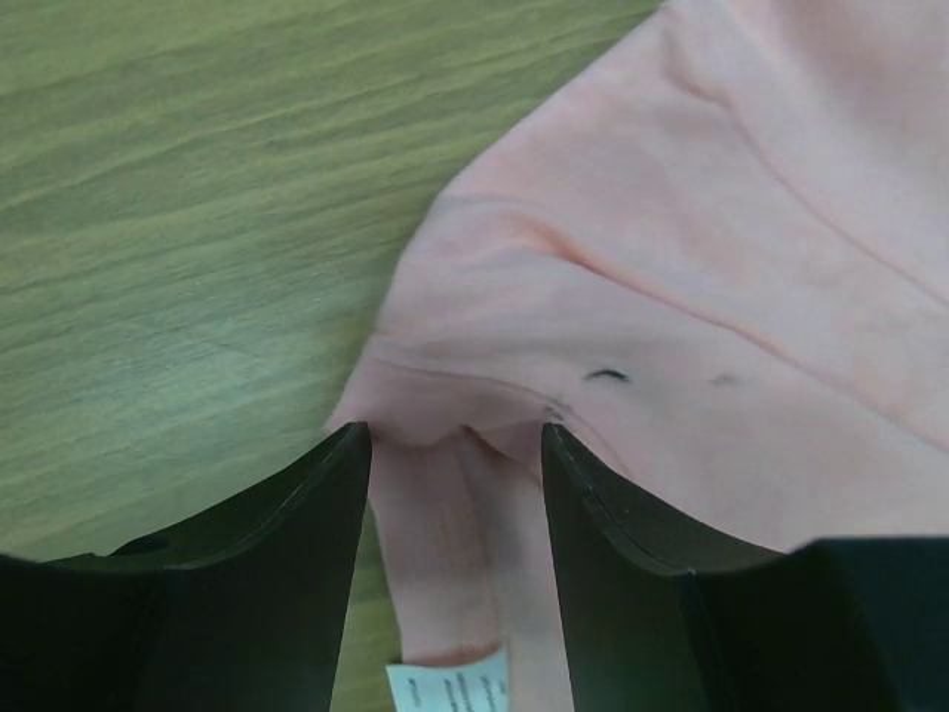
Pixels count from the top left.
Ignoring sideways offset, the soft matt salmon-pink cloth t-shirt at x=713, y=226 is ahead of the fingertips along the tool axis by 5.2 cm.
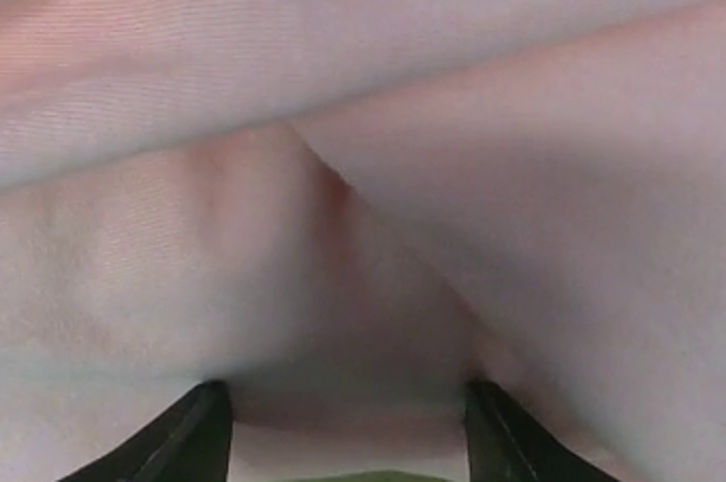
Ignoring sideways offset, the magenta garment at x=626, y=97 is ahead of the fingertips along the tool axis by 1.6 cm.
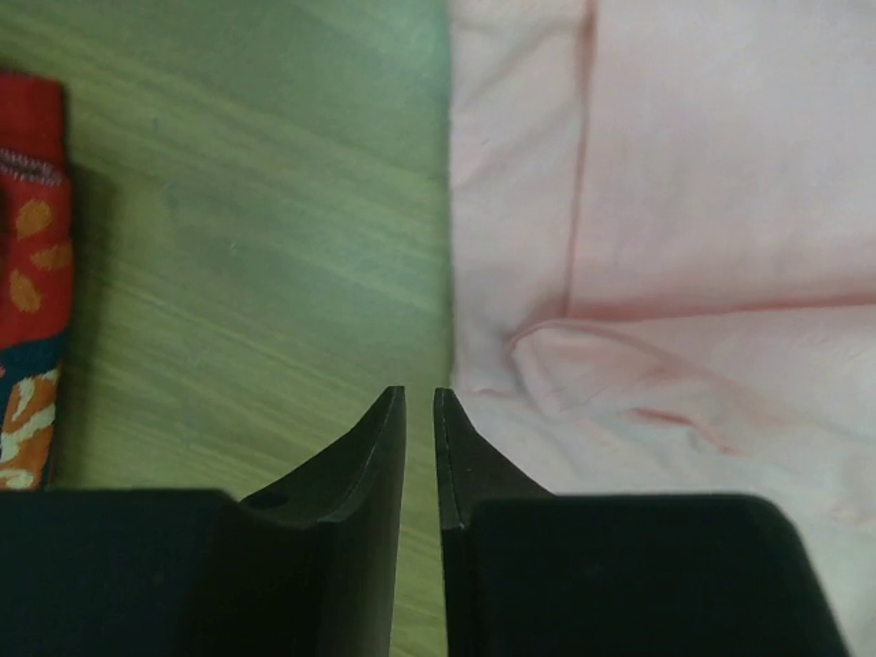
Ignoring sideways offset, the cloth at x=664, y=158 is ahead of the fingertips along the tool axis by 6.1 cm.
